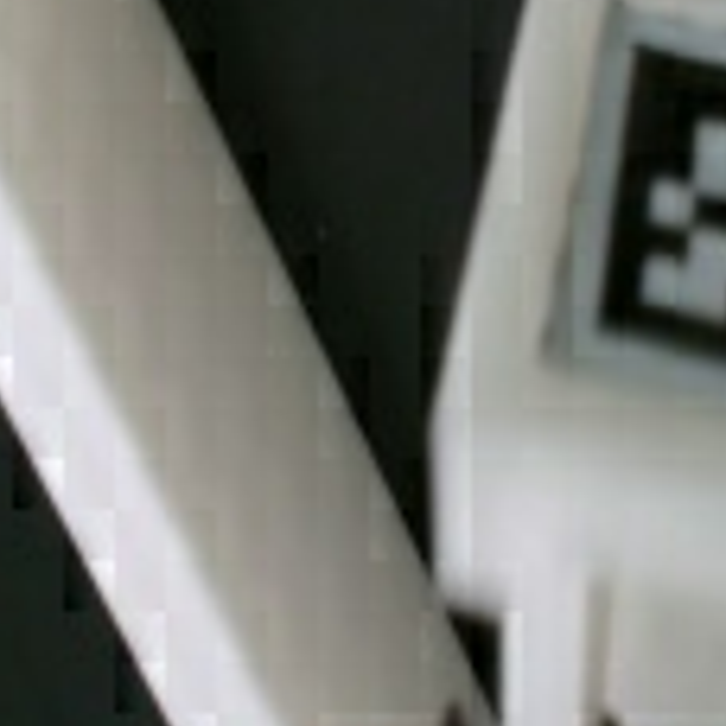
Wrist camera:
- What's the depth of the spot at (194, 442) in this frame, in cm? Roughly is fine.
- Looks like 14 centimetres.
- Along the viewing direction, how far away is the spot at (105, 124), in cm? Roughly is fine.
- Around 14 centimetres.
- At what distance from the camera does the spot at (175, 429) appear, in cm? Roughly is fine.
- Close to 14 centimetres.
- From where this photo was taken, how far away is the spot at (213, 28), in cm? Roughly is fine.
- Somewhere near 14 centimetres.
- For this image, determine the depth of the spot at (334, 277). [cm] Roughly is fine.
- It's roughly 15 centimetres from the lens.
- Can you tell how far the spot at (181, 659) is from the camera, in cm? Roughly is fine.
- Approximately 14 centimetres.
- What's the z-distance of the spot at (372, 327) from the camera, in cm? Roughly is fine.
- 15 centimetres from the camera.
